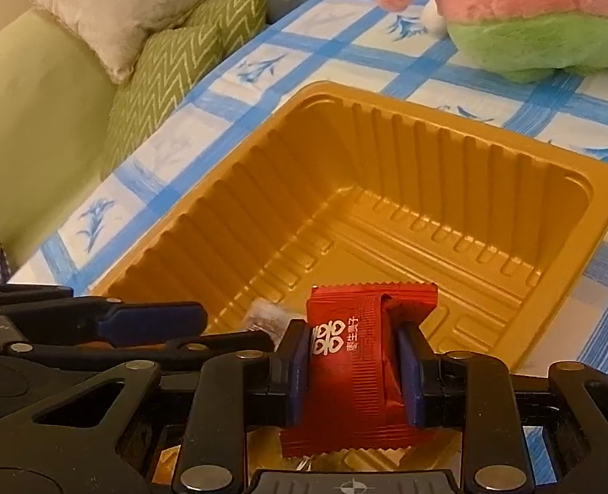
1. closer one? the point at (25, 190) / the point at (448, 118)
That would be the point at (448, 118).
2. Work out how far the point at (70, 125) is from the camera's viewpoint. In cm, please.
Looks like 110.2 centimetres.
3. For the point at (450, 273) and the point at (320, 365), how much farther from the camera is the first? In cm, please.
It's 13.3 centimetres farther away.
4. Distance from camera to the point at (195, 182): does it exceed 20 centimetres?
Yes.
5. How far from the camera would you say the point at (489, 337) is? In cm, please.
Estimated at 23.2 centimetres.
6. How far is the point at (320, 365) away from the point at (489, 337)? In cm, please.
Straight line: 13.4 centimetres.
